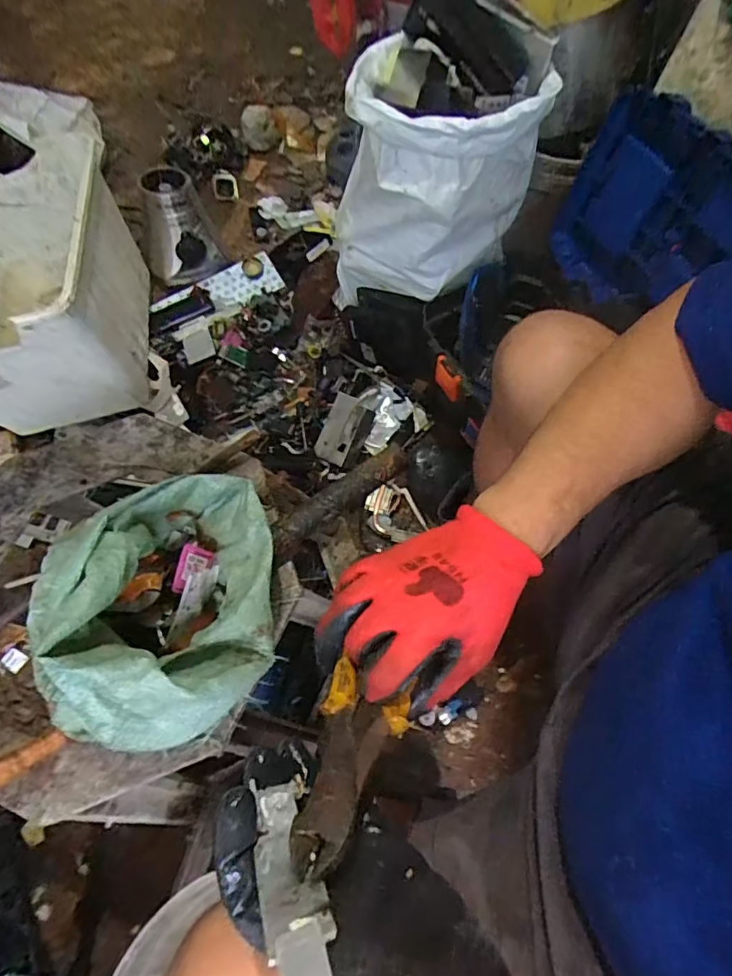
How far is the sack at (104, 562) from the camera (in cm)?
45.8
